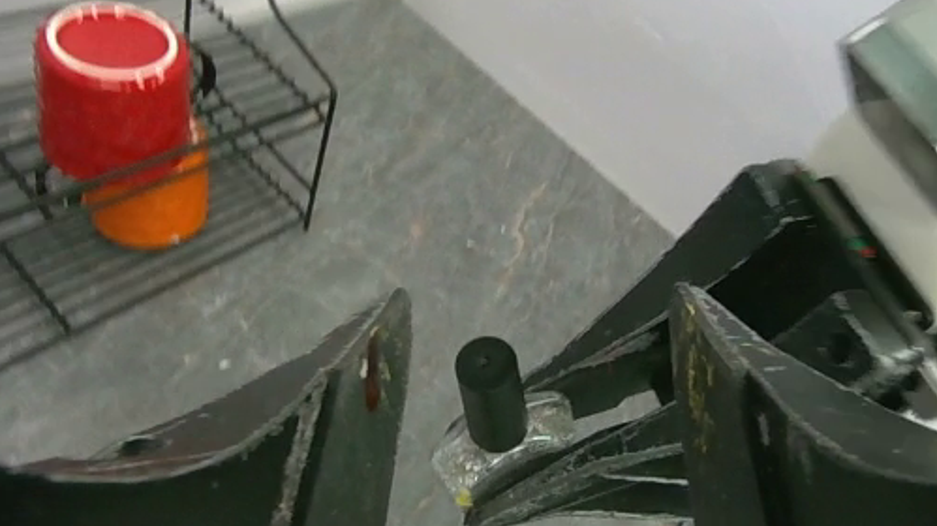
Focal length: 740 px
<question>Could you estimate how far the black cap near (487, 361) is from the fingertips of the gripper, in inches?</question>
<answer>1.1 in</answer>
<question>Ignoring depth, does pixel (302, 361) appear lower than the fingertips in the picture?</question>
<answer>yes</answer>
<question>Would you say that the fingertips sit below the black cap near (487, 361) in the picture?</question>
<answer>no</answer>
